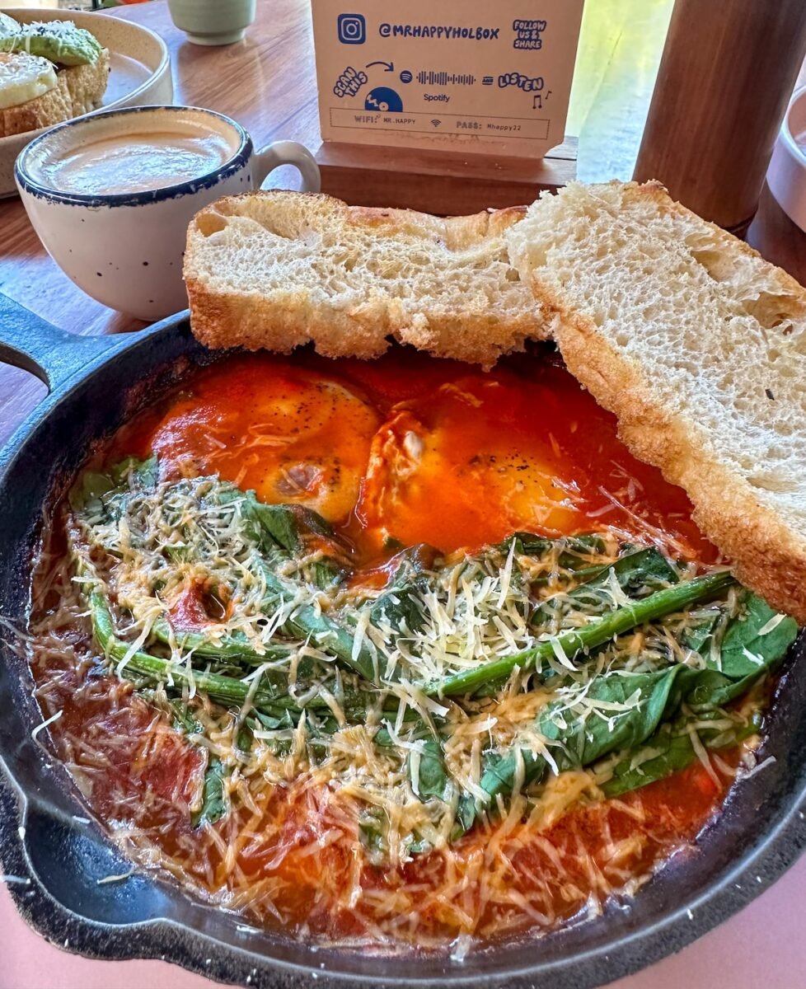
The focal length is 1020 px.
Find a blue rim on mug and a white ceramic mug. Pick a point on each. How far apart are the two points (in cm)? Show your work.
Blue rim on mug: at (144, 193), depth ≈ 37.2 cm
White ceramic mug: at (145, 219), depth ≈ 37.8 cm
Offset across the image ≈ 0.8 cm
Depth offset = 37.8 − 37.2 = 0.6 cm
Straight-line distance = √(offset across the image² + depth offset²) = √(0.8² + 0.6²) = 1.0 cm
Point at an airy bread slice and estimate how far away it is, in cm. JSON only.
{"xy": [353, 278], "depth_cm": 37.6}
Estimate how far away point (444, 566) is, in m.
0.33
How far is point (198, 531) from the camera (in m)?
0.33
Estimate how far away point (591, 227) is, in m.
0.37
